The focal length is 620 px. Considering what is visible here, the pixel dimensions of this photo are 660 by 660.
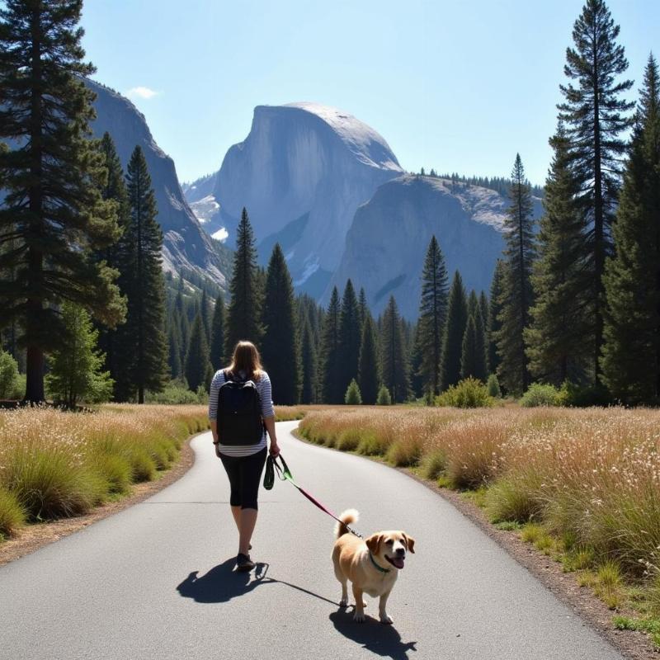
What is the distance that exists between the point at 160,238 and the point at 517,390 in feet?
104

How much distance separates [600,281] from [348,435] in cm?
1635

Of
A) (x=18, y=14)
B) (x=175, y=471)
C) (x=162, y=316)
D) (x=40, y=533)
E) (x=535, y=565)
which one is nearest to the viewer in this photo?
(x=535, y=565)

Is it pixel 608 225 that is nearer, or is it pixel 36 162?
pixel 36 162

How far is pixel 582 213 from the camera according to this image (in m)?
32.5

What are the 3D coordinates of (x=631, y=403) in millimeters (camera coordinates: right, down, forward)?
(12846, 3146, 26531)

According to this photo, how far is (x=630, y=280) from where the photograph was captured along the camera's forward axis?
26.3 m

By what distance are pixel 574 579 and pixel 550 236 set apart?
31390 mm

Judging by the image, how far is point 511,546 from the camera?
767 cm

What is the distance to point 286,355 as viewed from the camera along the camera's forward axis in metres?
72.9

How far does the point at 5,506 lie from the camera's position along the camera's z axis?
792cm

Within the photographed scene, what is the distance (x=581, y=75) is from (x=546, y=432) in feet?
86.9

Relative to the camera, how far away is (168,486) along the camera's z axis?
43.0 feet

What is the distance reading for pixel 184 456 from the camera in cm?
1995

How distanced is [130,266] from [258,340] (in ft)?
72.4

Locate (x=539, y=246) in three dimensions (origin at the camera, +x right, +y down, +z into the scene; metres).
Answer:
(16.23, -6.50, 48.34)

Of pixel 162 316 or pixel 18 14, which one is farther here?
pixel 162 316

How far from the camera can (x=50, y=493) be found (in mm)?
9336

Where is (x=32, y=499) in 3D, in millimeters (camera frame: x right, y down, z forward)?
(-4358, 2484, 9125)

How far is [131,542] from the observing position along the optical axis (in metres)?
7.68

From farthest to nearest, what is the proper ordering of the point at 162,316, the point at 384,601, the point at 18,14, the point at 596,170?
1. the point at 162,316
2. the point at 596,170
3. the point at 18,14
4. the point at 384,601

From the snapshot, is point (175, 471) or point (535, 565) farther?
point (175, 471)

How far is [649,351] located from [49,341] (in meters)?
24.3
